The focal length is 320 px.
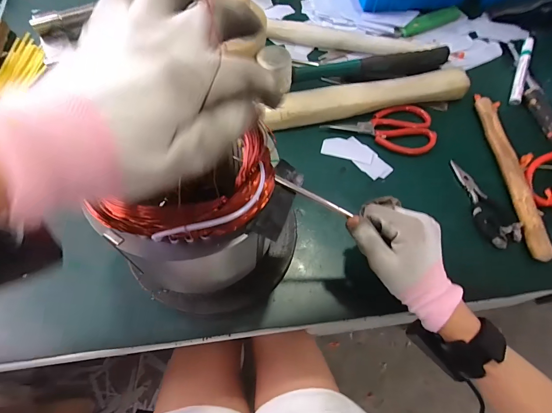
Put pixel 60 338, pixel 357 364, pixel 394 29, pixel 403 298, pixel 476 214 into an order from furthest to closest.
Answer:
pixel 357 364 → pixel 394 29 → pixel 476 214 → pixel 60 338 → pixel 403 298

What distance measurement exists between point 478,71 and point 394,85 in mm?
181

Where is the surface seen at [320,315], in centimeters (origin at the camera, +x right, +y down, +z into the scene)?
(5.1, 12.5, 36.1)

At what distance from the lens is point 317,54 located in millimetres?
547

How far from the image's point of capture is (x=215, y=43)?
0.593 ft

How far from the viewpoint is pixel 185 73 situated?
156 mm

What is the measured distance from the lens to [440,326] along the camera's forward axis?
0.291 metres

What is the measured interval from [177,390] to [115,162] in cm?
48.2

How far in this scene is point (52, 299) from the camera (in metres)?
0.365

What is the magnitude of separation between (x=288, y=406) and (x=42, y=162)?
471 mm

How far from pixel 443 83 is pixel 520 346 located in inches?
46.39

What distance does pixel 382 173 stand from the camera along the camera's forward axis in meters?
0.438

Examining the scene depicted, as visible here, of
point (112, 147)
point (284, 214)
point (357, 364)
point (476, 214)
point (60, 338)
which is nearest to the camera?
point (112, 147)

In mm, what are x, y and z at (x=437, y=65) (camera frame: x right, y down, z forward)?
(234, -202, 479)

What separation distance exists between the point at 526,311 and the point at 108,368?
4.563 feet

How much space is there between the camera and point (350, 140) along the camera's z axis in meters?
0.463

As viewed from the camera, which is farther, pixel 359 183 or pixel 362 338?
pixel 362 338

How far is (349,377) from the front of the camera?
95.8cm

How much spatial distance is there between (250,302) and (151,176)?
23.6 centimetres

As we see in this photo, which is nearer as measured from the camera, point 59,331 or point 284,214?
point 284,214

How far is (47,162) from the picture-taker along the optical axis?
12.8 cm

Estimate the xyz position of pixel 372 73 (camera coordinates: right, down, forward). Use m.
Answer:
(0.142, -0.194, 0.487)

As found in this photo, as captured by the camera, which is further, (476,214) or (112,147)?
(476,214)
